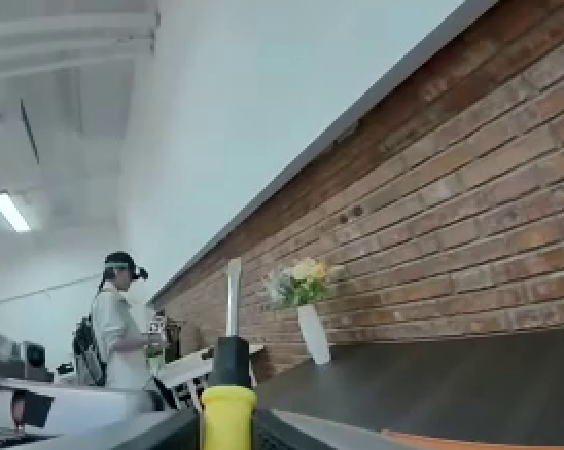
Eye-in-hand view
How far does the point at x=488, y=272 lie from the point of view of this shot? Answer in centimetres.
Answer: Approx. 71.2 cm
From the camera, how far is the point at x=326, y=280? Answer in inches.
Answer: Approx. 39.8 in
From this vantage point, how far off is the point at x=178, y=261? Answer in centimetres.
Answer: Approx. 238.2 cm
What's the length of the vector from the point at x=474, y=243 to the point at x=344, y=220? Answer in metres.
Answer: Approx. 0.434 m
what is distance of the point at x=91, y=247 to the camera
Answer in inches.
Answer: Approx. 173.0 in
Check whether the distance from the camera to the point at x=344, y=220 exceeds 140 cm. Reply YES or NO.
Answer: NO
